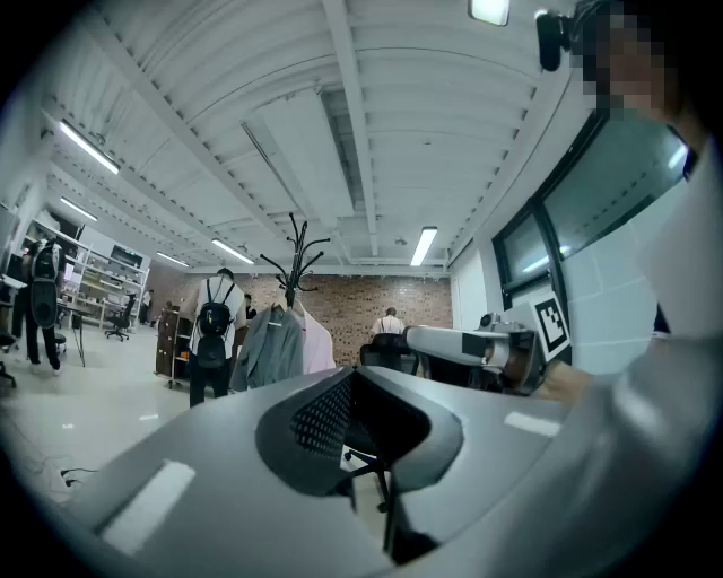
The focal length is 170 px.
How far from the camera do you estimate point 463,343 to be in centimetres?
14.7

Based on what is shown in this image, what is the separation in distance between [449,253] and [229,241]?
16.697 ft

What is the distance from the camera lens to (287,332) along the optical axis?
2.160 ft

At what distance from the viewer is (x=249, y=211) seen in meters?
2.269

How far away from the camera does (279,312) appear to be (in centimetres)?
79.1

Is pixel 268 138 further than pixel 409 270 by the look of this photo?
No

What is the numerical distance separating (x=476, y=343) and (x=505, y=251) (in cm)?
291.6

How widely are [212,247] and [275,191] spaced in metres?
3.311

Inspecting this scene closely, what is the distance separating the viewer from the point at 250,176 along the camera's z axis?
182.7cm

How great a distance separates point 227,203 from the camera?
2.306 meters

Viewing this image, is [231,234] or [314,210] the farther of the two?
[231,234]

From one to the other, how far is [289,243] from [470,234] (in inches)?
134.03

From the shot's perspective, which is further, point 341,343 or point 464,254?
point 341,343

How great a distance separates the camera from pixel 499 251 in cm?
215.7

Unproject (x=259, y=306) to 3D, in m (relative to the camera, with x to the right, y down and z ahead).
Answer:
(-2.563, 0.529, 4.154)

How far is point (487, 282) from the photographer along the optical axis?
7.001 ft

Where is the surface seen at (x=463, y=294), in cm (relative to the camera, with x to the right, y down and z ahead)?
(199.8, 14.0, 286.6)
